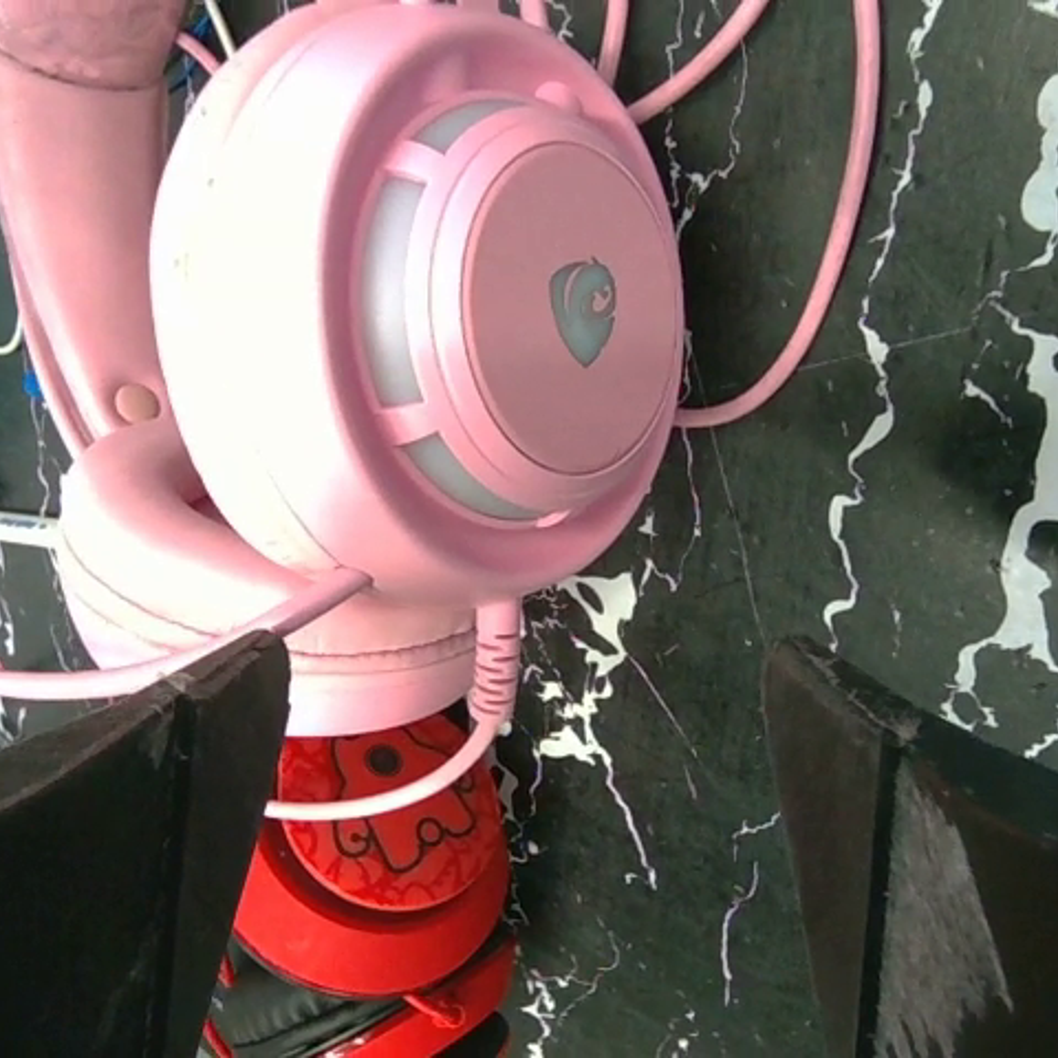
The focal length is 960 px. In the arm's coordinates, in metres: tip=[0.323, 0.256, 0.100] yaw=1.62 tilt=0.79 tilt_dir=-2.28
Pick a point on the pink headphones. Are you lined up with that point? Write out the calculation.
Pink headphones: pixel (358, 369)
Spot straight below the gripper: (755, 505)
Error right in the picture: about -0.021 m
Error up in the picture: about 0.044 m
Picture right, in the arm's axes = (cos(yaw), sin(yaw)) = (cos(1.62), sin(1.62)) = (-0.049, 0.999)
Picture up, in the arm's axes = (-sin(yaw), cos(yaw)) = (-0.999, -0.049)
Move = error right * picture right + error up * picture up = -0.021 * (-0.049, 0.999) + 0.044 * (-0.999, -0.049) = (-0.043, -0.023) m
New position = tip + move = (0.323, 0.256) + (-0.043, -0.023) = (0.280, 0.233) m
Distance to move = sqrt((-0.043)^2 + (-0.023)^2) = 0.049 m
Lined up (within 0.02 m)? 0.049 >= 0.02, so no
